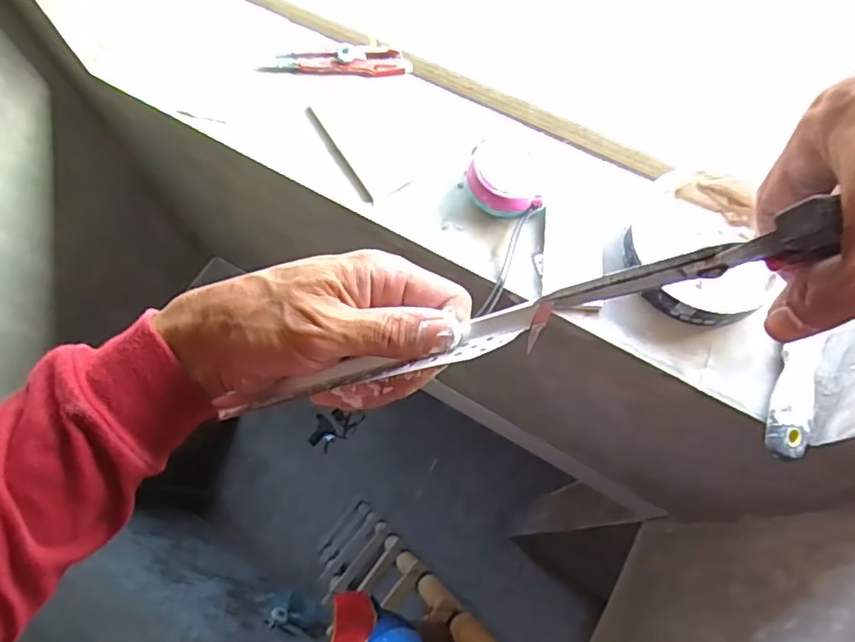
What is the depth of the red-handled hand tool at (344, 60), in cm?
65.4
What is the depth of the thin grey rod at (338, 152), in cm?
61.8
